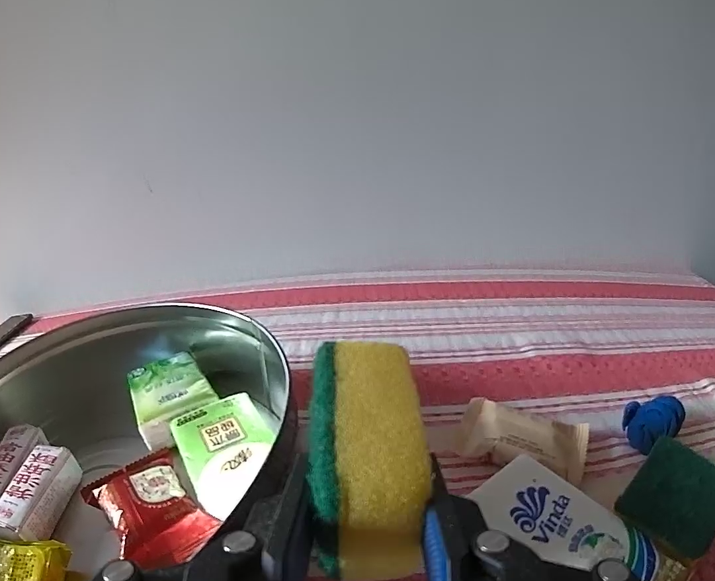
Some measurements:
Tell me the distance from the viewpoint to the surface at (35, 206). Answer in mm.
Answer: 428 mm
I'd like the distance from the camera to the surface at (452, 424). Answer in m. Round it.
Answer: 0.23 m
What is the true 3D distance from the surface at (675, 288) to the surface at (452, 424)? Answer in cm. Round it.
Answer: 45 cm
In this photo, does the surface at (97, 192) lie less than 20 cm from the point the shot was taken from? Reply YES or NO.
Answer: NO
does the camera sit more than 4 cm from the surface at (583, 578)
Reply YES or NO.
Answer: YES
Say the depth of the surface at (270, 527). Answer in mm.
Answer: 78 mm
